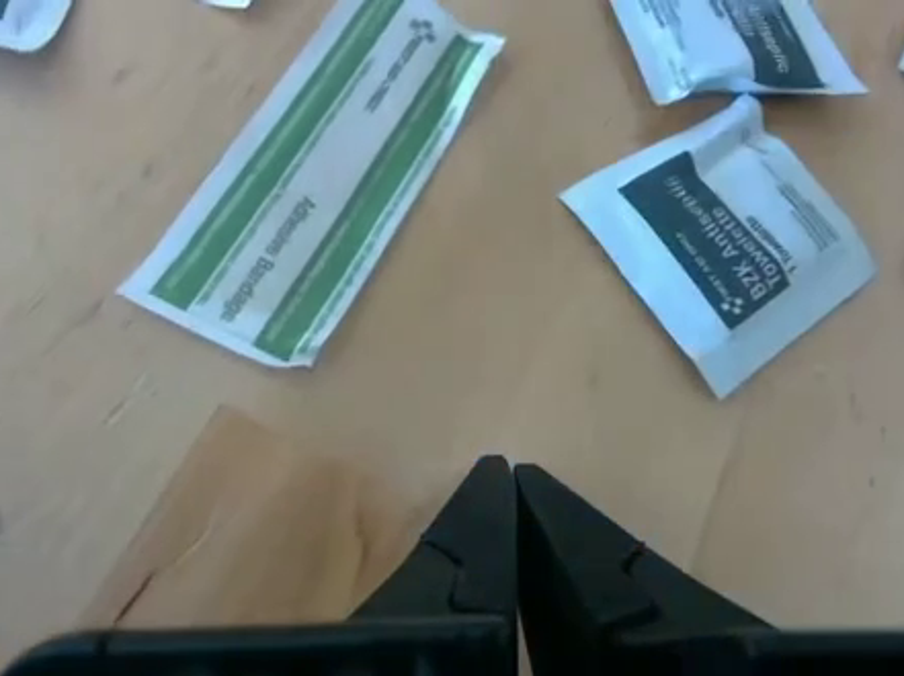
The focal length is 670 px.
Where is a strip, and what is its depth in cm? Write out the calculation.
Pixel: (318, 175)
Endpoints: (246, 123), (401, 226)
Size in pixels = sqrt((401 - 246)^2 + (226 - 123)^2) = 186 px
Physical size ≈ 3.6 cm
Depth = focal length * physical size / size in pixels = 670 * 3.6 / 186 = 13.0 cm
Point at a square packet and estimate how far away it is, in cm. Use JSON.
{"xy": [730, 234], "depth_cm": 14.1}
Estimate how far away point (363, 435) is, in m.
0.114
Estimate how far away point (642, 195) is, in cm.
13.9
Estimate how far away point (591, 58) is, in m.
0.149
